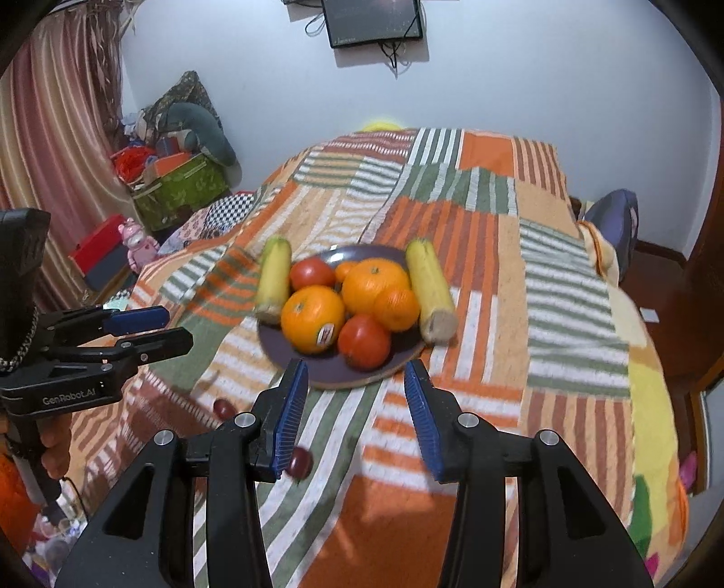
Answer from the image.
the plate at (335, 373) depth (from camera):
242 millimeters.
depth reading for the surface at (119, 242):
750 millimeters.
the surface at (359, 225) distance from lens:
407 millimeters.
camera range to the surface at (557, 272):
277 millimeters.
